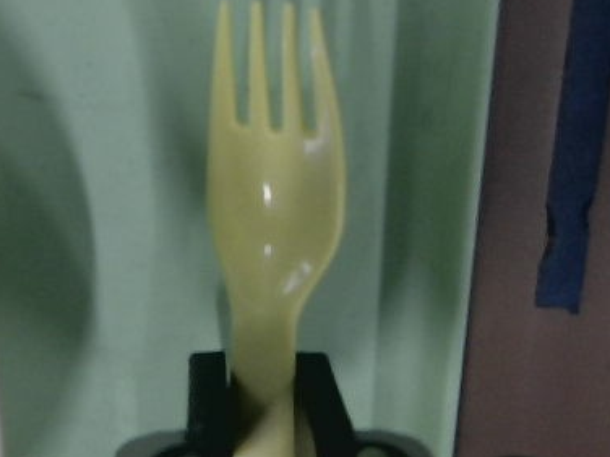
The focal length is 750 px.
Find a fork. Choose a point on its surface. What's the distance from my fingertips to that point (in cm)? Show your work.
Where the fingertips would meet: at (260, 406), depth ≈ 16.0 cm
Fork: at (276, 185), depth ≈ 14.5 cm
Forward = object depth - fingertip depth = 14.5 - 16.0 = -1.5 cm
Right of the fingertips ≈ 0.2 cm
Down from the fingertips ≈ -4.8 cm
Total distance = sqrt(forward^2 + right^2 + down^2) = sqrt((-1.5)^2 + 0.2^2 + (-4.8)^2) = 5.0 cm
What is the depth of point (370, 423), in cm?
17.2
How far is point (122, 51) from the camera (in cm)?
14.4
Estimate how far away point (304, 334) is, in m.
0.164
